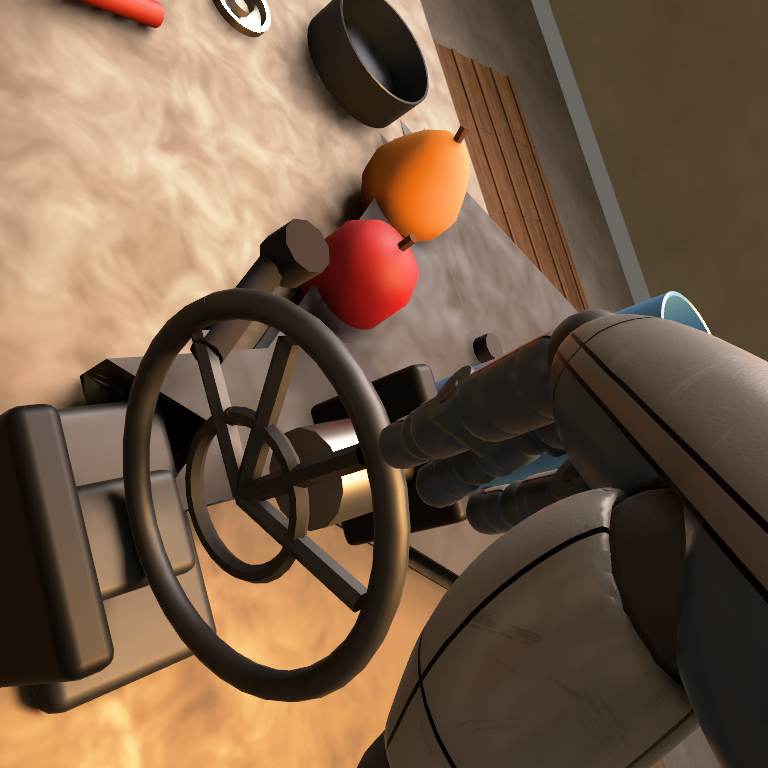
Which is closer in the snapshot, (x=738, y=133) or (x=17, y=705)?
(x=17, y=705)

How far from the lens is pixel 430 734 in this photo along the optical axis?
0.284 ft

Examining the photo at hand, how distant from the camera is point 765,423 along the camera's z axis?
0.257 feet

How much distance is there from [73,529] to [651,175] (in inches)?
159.33

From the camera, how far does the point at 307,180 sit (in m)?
0.76

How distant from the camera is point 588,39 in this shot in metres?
3.99

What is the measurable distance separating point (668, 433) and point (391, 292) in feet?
1.89

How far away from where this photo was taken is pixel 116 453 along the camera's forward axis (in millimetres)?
487

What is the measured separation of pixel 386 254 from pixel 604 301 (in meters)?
2.95

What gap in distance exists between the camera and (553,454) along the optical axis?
0.606 ft

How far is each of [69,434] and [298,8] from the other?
0.61m

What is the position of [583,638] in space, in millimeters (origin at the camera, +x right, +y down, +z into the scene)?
(21, 27, 77)

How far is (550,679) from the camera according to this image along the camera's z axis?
0.08 metres

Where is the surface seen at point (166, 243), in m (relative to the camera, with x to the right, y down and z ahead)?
(-0.178, -0.115, 0.601)

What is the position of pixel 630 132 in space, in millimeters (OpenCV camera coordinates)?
(1308, -1334, 3889)

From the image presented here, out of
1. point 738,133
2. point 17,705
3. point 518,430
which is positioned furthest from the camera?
point 738,133

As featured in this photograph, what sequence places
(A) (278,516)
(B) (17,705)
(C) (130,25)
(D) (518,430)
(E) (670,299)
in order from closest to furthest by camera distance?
(D) (518,430), (A) (278,516), (B) (17,705), (E) (670,299), (C) (130,25)

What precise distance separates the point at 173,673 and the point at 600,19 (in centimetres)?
426.6

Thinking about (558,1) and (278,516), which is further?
(558,1)

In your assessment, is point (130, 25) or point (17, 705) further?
point (130, 25)

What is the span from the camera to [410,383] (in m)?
0.45

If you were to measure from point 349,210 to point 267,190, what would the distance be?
0.381 feet

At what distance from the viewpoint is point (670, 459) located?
8.3cm
